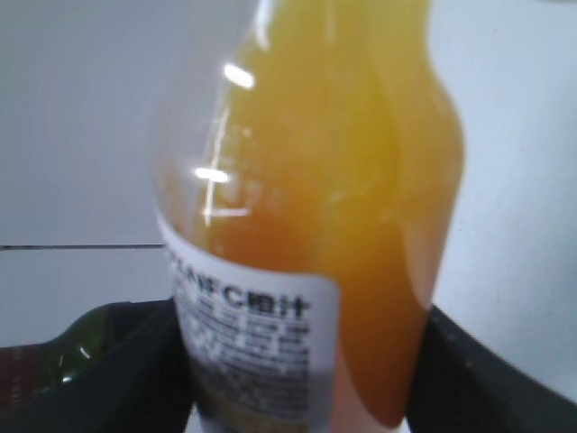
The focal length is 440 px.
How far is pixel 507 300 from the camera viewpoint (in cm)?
20.1

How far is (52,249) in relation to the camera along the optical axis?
14.96 inches

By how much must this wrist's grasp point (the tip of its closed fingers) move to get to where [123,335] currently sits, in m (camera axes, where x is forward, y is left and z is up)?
(0.100, 0.085, -0.032)

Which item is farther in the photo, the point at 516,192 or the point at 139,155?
the point at 139,155

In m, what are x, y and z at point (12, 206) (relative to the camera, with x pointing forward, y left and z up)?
(0.363, 0.227, -0.002)

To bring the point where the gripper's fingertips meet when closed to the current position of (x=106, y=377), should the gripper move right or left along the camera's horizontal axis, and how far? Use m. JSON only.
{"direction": "left", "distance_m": 0.034}

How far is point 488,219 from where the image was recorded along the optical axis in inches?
8.38

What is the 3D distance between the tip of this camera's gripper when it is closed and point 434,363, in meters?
0.04

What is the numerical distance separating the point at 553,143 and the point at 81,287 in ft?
1.23

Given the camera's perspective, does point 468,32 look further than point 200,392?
Yes

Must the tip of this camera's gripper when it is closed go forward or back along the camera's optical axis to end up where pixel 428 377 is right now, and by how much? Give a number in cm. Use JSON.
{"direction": "back", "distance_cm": 2.8}

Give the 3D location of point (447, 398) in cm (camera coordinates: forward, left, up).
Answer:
(8.2, -2.9, -3.6)

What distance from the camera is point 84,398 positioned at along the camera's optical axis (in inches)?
2.74

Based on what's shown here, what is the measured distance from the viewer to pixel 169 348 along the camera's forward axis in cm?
8.9

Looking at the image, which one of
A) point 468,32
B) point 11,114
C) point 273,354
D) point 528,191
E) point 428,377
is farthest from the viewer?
point 11,114

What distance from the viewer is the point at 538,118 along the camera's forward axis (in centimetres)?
19.5

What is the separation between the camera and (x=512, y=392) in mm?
72

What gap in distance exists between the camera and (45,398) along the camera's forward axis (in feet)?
0.23

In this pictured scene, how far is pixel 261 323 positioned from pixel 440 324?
0.158 ft

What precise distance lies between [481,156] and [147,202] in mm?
288

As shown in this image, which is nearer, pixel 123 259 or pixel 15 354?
pixel 15 354

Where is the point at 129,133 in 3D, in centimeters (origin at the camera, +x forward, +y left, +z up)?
(38.3, 14.0, 6.0)

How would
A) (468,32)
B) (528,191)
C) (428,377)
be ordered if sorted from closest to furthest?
(428,377)
(528,191)
(468,32)

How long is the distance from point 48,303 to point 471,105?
14.42 inches

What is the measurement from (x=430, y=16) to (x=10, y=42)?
312 millimetres

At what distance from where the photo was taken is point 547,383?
0.601 feet
